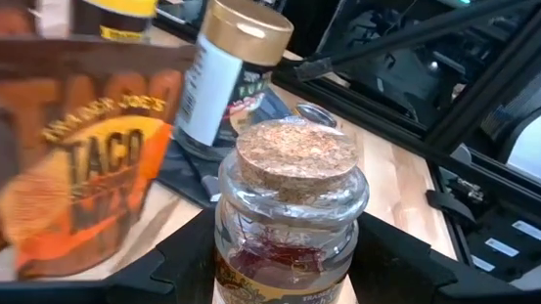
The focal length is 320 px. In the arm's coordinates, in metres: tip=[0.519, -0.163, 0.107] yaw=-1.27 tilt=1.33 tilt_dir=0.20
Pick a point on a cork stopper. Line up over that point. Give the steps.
Cork stopper: pixel (296, 155)
Where the gripper would land: (273, 225)
Gap right in the picture ≈ -0.009 m (measured in the arm's xy plane; from this camera angle, the point appears right of the landing spot)
Gap up in the picture ≈ -0.009 m (measured in the arm's xy plane; from this camera angle, the point appears above the landing spot)
Picture right, in the arm's axes = (cos(yaw), sin(yaw)) = (cos(-1.27), sin(-1.27)) = (0.296, -0.955)
Picture up, in the arm's axes = (-sin(yaw), cos(yaw)) = (0.955, 0.296)
Move = gap right * picture right + gap up * picture up = -0.009 * (0.296, -0.955) + (-0.009) * (0.955, 0.296) = (-0.011, 0.006) m
Target = tip + move = (0.519, -0.163) + (-0.011, 0.006) = (0.508, -0.157) m
Distance to move = sqrt((-0.011)^2 + 0.006^2) = 0.013 m
Lined up before moving (within 0.02 m)? 0.013 < 0.02, so yes
